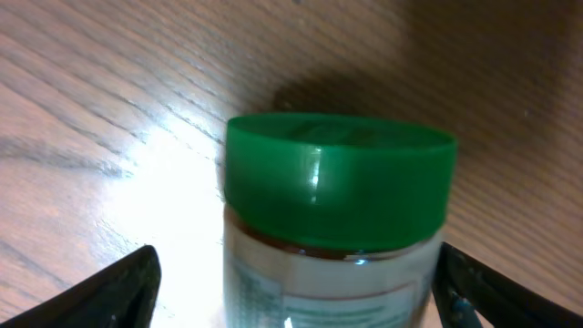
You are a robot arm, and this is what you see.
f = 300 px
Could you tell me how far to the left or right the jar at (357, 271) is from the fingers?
Right: 1.9 centimetres.
